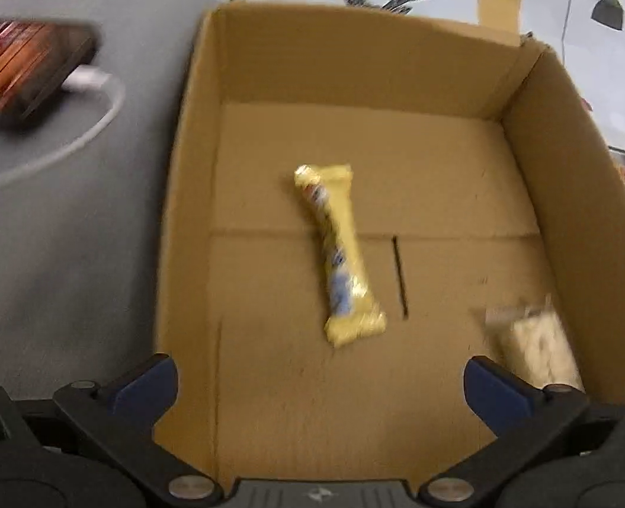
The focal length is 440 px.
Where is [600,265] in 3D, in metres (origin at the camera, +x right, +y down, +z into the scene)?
(0.200, 0.008, 0.261)

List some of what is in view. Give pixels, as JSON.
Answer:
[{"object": "box", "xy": [193, 189]}]

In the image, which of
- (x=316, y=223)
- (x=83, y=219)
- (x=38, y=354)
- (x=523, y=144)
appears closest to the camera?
(x=38, y=354)

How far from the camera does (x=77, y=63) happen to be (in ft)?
0.596

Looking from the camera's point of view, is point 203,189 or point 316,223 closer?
point 203,189

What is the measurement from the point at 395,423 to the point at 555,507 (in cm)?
22.1

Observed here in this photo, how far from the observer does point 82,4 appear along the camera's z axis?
0.219 metres

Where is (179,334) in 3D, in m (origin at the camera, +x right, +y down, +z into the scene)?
(-0.063, 0.038, 0.199)

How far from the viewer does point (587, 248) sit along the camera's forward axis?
0.277 metres

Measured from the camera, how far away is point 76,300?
0.182 meters

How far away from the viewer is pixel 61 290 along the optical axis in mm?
176

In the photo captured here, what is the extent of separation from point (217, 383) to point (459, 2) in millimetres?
497

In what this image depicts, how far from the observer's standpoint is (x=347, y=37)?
30.6 centimetres

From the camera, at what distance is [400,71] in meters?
0.334

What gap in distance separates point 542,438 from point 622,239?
0.789ft

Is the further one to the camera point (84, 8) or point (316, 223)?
point (316, 223)

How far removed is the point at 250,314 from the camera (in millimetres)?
281

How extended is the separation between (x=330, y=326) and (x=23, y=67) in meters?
0.236
